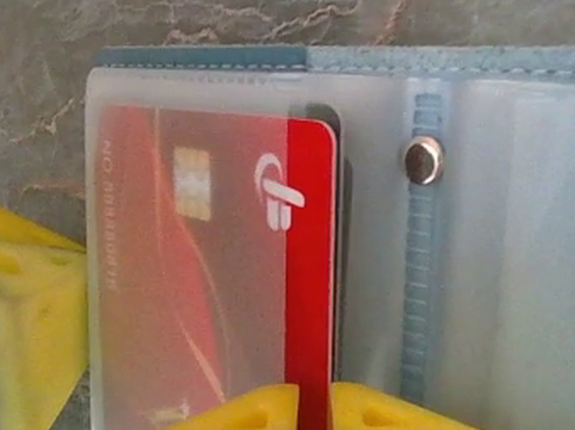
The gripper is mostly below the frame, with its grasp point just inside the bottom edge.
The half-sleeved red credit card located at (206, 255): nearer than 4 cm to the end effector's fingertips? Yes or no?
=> Yes.
